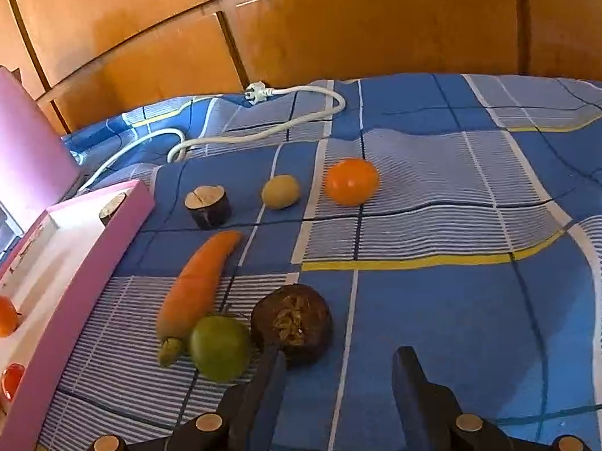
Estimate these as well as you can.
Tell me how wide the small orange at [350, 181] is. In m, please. 0.038 metres
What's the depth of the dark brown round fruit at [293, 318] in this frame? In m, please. 0.163 metres
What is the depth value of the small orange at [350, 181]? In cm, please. 23.3 centimetres
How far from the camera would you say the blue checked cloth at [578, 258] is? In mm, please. 160 millimetres
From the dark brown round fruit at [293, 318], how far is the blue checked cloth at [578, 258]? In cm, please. 15.5 centimetres
